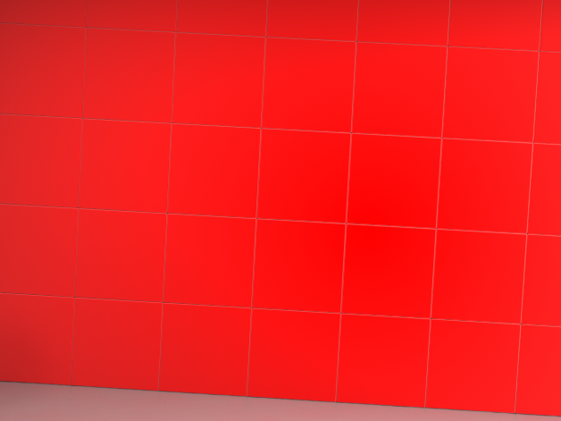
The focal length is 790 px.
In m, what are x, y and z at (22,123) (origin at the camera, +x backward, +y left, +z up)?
(-4.60, 1.43, 0.48)

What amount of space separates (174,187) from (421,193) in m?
1.37

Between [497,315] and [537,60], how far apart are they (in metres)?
1.41

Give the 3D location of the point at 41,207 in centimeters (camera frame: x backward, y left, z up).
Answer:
(-457, 133, 1)

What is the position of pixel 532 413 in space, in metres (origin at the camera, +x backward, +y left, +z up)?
(-4.24, -1.40, -1.12)

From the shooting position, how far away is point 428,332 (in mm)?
4313

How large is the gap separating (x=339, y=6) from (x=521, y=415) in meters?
2.46

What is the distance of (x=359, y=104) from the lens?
4385mm

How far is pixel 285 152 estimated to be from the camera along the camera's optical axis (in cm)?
443

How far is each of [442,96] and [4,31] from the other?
96.7 inches

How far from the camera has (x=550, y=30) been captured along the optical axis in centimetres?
428

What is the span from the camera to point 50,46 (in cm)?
459

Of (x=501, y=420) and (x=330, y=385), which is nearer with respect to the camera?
(x=501, y=420)

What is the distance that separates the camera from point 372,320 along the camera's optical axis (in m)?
4.35

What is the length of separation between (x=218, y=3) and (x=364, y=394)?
7.57 ft

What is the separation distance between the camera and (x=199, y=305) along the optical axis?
4.46 m

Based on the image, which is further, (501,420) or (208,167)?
(208,167)

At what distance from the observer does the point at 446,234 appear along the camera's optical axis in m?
4.32

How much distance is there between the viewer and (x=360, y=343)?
435 cm

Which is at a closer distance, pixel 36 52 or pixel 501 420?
pixel 501 420

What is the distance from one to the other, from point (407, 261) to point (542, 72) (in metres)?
1.26
